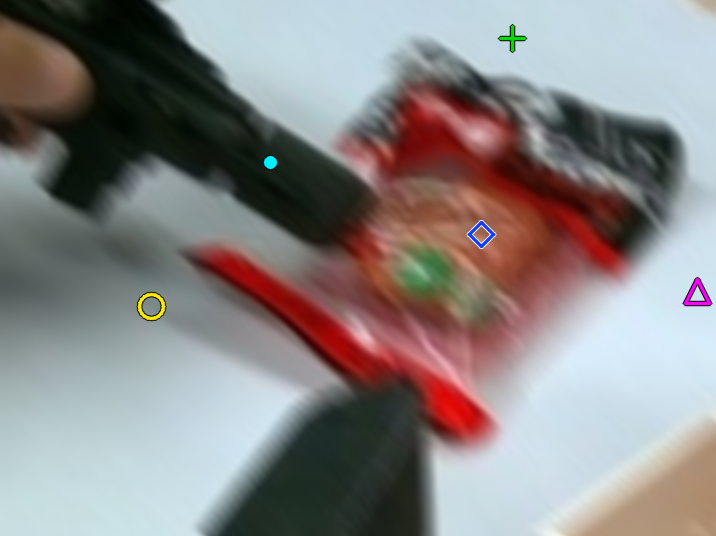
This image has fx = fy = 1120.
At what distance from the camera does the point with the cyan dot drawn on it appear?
364 millimeters.
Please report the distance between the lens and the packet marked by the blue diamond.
371 millimeters.
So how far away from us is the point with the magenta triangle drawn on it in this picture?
362 millimeters.
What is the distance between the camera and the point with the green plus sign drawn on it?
517 millimeters.
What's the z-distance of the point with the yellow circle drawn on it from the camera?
390 millimeters.
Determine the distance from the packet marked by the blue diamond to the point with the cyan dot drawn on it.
69 millimeters.
